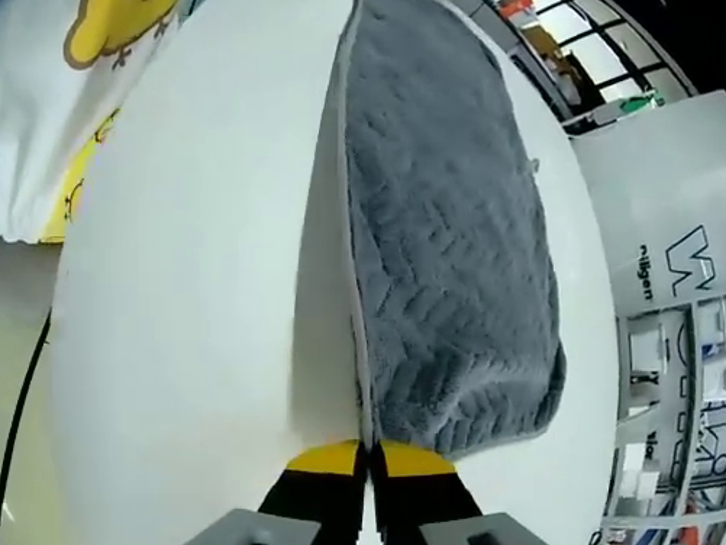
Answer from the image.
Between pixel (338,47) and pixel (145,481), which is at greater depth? pixel (338,47)
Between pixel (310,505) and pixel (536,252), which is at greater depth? pixel (536,252)
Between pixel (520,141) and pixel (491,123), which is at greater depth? pixel (520,141)
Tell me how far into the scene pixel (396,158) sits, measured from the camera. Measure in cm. ~19.0 cm
